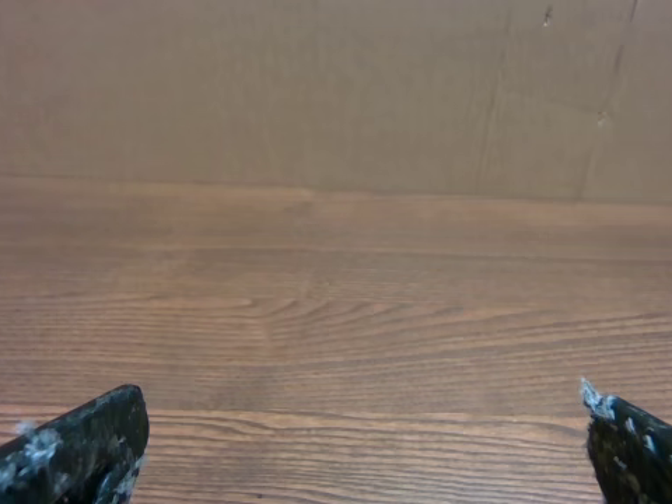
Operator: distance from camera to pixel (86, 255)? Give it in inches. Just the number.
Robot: 18.5
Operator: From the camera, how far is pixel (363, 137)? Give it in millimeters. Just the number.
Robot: 584
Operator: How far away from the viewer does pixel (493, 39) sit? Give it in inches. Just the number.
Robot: 20.3
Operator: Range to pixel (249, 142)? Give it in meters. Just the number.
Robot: 0.596
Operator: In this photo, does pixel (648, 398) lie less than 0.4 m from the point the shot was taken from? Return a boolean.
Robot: True
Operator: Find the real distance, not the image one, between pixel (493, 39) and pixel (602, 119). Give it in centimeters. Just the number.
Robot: 17.8
